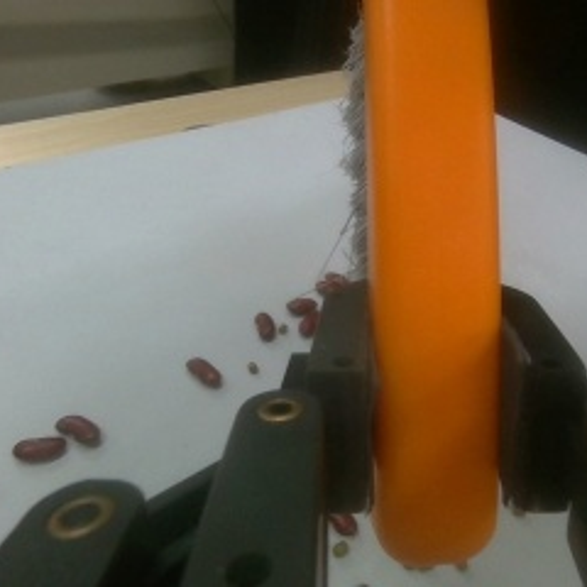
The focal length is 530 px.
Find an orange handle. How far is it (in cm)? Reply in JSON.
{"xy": [429, 79], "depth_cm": 8.4}
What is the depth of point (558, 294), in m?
0.30
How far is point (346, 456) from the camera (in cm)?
7.8
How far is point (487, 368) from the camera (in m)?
0.09
